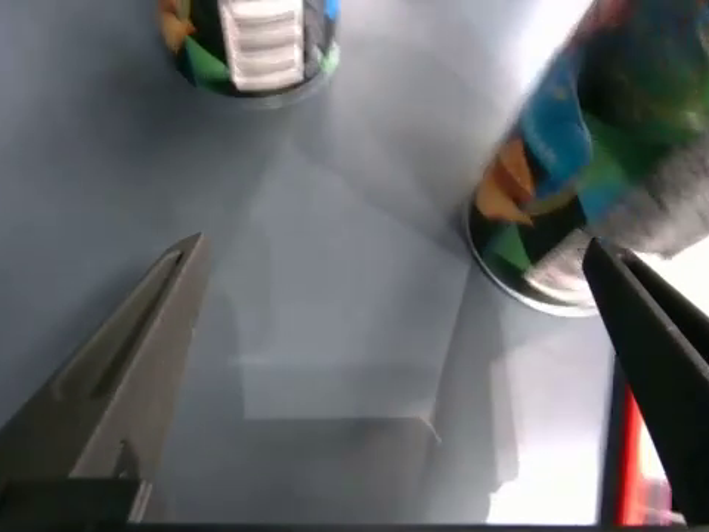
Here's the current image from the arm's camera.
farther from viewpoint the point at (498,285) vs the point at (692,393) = The point at (498,285)
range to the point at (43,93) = 18 cm
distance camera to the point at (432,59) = 20 cm
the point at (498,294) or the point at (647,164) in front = The point at (647,164)
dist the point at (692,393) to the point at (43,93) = 22 cm
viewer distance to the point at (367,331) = 15 cm
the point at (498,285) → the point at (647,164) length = 7 cm
